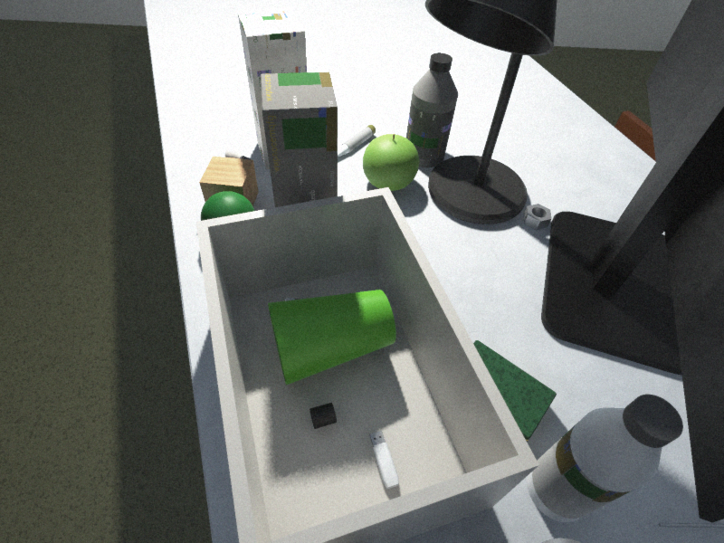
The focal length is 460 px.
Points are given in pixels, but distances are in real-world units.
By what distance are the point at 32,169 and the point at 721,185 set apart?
7.815ft

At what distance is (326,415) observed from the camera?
1.403ft

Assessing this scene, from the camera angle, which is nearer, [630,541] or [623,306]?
[630,541]

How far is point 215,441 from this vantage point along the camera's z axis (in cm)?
42.9

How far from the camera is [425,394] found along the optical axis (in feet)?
1.526

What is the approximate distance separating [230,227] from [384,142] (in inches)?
10.61

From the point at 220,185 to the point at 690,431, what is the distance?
53.6 cm

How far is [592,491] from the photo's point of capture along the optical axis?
33.4cm

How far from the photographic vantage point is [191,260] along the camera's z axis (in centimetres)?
56.8

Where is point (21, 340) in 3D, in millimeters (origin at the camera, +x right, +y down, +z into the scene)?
(-1084, 220, 1449)

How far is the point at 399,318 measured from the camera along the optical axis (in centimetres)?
51.8

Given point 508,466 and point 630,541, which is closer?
point 508,466

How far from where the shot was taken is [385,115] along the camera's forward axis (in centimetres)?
79.7

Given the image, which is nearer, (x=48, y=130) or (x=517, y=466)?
(x=517, y=466)

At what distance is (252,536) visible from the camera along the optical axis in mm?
276

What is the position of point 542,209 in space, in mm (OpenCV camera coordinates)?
(251, -86, 635)

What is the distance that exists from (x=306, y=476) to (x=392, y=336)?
15.0cm
